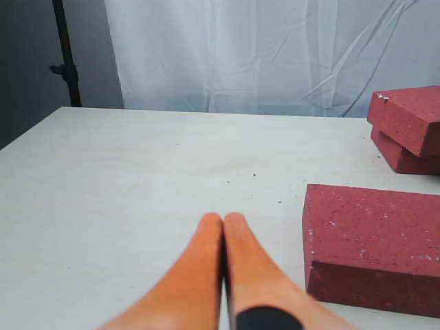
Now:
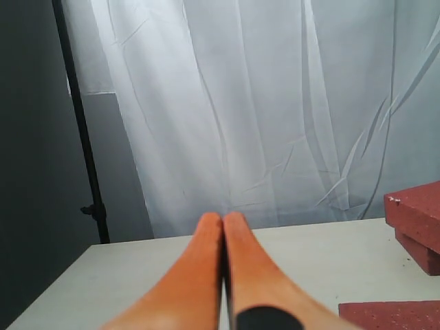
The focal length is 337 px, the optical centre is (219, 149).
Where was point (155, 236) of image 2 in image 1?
[129, 108]
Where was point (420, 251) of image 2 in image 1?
[393, 150]
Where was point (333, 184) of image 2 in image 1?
[321, 80]
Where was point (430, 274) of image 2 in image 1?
[397, 172]
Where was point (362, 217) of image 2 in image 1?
[344, 115]
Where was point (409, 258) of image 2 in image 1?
[379, 156]
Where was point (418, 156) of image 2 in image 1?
[415, 61]
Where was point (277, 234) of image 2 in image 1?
[255, 122]
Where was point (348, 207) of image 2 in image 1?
[330, 106]
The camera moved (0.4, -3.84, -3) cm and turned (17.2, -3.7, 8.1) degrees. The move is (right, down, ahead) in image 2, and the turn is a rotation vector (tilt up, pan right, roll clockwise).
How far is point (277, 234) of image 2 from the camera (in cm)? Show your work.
Match in image 1: (255, 122)
Lens distortion: small
Corrected for the turn = (255, 122) rotated by (-17.2, 3.7, -8.1) degrees = (281, 218)
Shift in y = 218 - 234 = -16 px
Pixels from centre = 218 - 149 = 69 px
Depth = (focal length * move down - pixels from centre * move ahead) / shift = (337 * (-3.84) - 69 * (-3)) / (-16) = (-1294.08 - (-207)) / (-16) = -1087.08 / (-16) = 67.9 cm
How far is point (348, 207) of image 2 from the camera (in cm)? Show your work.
Match in image 1: (330, 106)
Lens distortion: small
Corrected for the turn = (330, 106) rotated by (-17.2, 3.7, -8.1) degrees = (355, 191)
Shift in y = 191 - 207 = -16 px
Pixels from centre = 191 - 149 = 42 px
Depth = (focal length * move down - pixels from centre * move ahead) / shift = (337 * (-3.84) - 42 * (-3)) / (-16) = (-1294.08 - (-126)) / (-16) = -1168.08 / (-16) = 73.0 cm
